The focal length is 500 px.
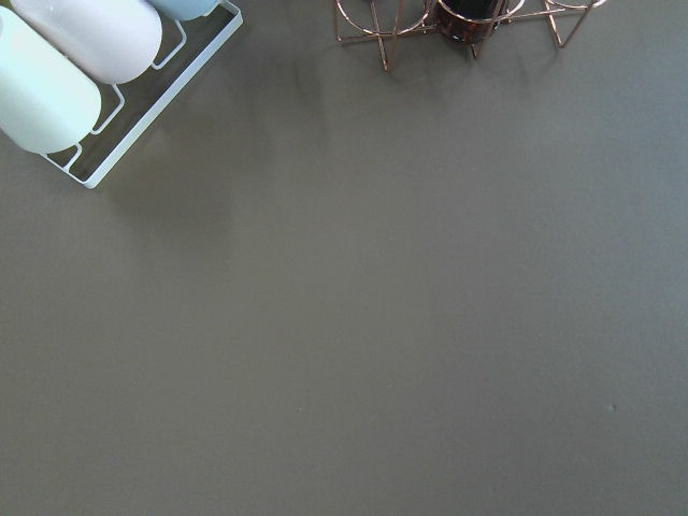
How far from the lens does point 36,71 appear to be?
13.50 inches

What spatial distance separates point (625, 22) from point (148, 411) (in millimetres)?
590

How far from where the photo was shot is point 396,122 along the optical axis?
480mm

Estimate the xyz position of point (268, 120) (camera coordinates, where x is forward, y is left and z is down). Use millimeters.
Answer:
(479, 73, -134)

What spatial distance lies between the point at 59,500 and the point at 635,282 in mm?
522

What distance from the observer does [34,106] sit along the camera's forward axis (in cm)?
35.3

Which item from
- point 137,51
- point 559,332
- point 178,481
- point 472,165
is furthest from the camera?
point 472,165

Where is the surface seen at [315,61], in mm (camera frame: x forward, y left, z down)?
(494, 29, -197)

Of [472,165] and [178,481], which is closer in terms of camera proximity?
[178,481]

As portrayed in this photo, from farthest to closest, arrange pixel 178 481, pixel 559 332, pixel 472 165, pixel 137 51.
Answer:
pixel 472 165, pixel 559 332, pixel 178 481, pixel 137 51

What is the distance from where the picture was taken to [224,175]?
0.466m

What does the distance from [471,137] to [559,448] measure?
0.943 ft

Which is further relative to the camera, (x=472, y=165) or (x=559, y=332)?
(x=472, y=165)

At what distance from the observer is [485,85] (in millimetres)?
491

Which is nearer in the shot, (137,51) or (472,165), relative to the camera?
(137,51)

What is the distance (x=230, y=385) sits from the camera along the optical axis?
42.3cm

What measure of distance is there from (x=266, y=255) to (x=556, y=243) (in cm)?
26.3

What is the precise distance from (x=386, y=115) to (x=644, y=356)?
31.7 cm

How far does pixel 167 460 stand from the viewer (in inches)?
16.09

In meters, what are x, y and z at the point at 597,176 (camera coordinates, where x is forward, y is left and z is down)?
(0.470, -0.238, -0.079)

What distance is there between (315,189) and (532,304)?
8.69 inches

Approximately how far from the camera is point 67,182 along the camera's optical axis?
1.518 feet

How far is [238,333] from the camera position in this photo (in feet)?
1.420
